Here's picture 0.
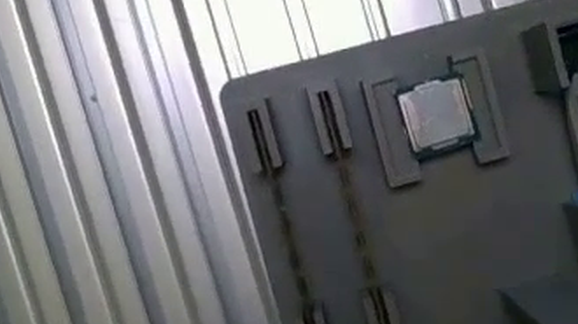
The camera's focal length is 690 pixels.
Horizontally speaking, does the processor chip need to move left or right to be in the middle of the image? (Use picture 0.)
Left
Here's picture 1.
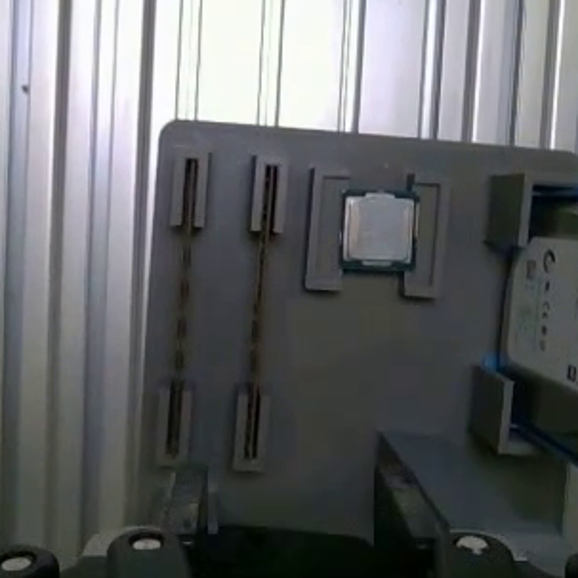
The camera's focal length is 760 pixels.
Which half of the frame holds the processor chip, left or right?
Right
